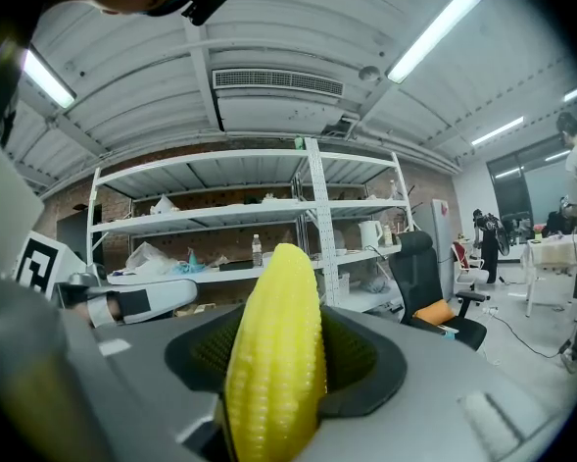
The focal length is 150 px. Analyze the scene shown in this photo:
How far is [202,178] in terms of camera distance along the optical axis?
1.23m

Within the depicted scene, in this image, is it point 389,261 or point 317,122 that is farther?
point 317,122

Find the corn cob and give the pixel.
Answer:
(275, 359)

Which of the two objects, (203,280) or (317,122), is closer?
(203,280)

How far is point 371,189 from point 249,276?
1.99 meters

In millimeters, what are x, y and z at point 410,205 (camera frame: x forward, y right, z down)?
(2101, 2088, -442)

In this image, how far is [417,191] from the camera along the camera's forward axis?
220.1cm

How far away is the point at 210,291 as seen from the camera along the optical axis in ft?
4.51

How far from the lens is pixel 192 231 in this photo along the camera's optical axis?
1.42 meters

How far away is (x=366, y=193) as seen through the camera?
1815 millimetres

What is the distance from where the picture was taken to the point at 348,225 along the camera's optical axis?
1789 millimetres

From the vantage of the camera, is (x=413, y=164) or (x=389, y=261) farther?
(x=413, y=164)

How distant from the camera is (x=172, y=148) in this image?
58.32 inches

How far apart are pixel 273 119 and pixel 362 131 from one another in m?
1.17

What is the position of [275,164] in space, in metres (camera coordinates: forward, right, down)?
(1.202, -0.107, -0.571)

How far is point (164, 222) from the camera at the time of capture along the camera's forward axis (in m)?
0.84

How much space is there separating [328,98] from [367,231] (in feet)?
4.67

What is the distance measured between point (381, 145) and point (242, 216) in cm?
217.4
